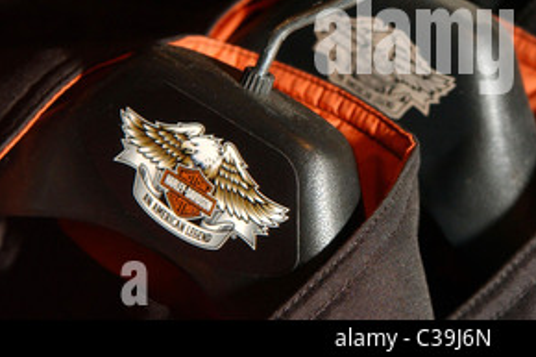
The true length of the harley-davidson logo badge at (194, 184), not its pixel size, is 5.9 cm.
